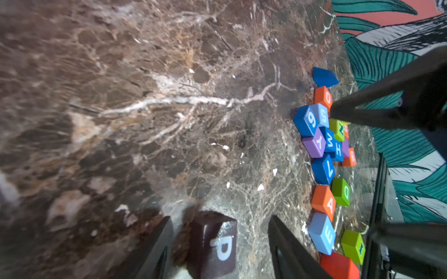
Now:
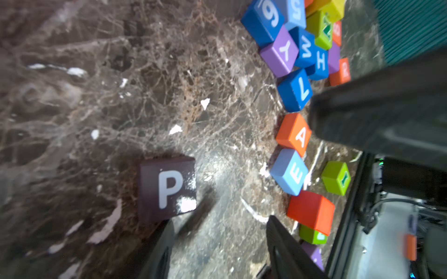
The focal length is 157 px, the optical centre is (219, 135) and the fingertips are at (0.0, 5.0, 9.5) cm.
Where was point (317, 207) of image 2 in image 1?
[348, 269]
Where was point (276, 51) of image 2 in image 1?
[314, 142]
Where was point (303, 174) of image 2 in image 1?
[333, 236]
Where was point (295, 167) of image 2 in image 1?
[327, 229]
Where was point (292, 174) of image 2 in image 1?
[326, 235]
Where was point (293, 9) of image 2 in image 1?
[322, 116]
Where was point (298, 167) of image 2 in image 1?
[329, 229]
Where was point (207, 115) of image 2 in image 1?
[275, 180]
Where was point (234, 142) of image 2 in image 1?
[288, 201]
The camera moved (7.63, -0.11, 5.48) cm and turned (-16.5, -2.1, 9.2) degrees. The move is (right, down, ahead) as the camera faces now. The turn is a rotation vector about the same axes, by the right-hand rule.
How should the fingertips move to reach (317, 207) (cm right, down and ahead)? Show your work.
Match in image 1: (348, 269)
Lens distortion: small
Corrected for the turn = (348, 269) rotated by (16.5, 2.1, -9.2) degrees = (351, 189)
Shift in x = 351 − 317 = 34 px
Pixels from centre = 351 − 219 = 132 px
Depth = (focal length × move right − pixels from centre × move ahead) ÷ shift = (157 × 7.63 − 132 × 5.48) ÷ 34 = (1197.91 − 723.36) ÷ 34 = 474.55 ÷ 34 = 14.0 cm
Right of the camera ≈ 8.8 cm
Down from the camera ≈ 6.1 cm
From the fingertips = (right, down, depth) − fingertips = (8.8, 6.1, 14.0) − (0.0, 5.0, 9.5) = (8.8, 1.1, 4.5) cm
Would closing now pinch that exact spot? no
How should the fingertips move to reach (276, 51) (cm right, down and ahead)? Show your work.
Match in image 1: (314, 142)
Lens distortion: small
Corrected for the turn = (314, 142) rotated by (16.5, 2.1, -9.2) degrees = (323, 79)
Shift in x = 323 − 276 = 47 px
Pixels from centre = 323 − 219 = 104 px
Depth = (focal length × move right − pixels from centre × move ahead) ÷ shift = (157 × 7.63 − 104 × 5.48) ÷ 47 = (1197.91 − 569.92) ÷ 47 = 627.99 ÷ 47 = 13.4 cm
Right of the camera ≈ 4.9 cm
Down from the camera ≈ -6.7 cm
From the fingertips = (right, down, depth) − fingertips = (4.9, -6.7, 13.4) − (0.0, 5.0, 9.5) = (4.9, -11.7, 3.9) cm
Would closing now pinch that exact spot? no
